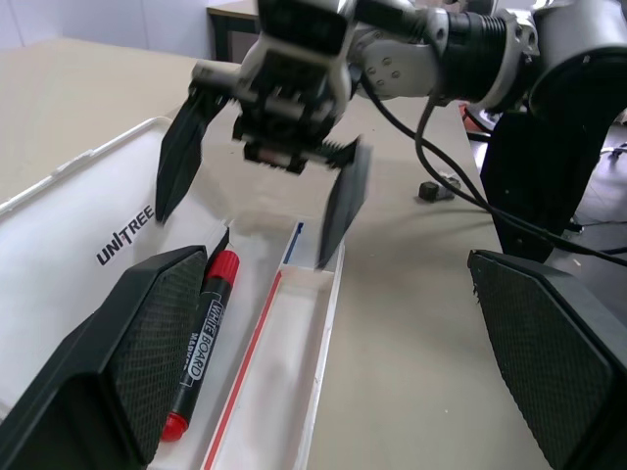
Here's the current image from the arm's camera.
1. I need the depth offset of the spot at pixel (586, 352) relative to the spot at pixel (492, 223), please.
Approximately -303 mm.
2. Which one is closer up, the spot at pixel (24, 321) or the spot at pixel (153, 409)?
The spot at pixel (153, 409) is the nearer one.
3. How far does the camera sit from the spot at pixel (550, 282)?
Depth: 71 mm.
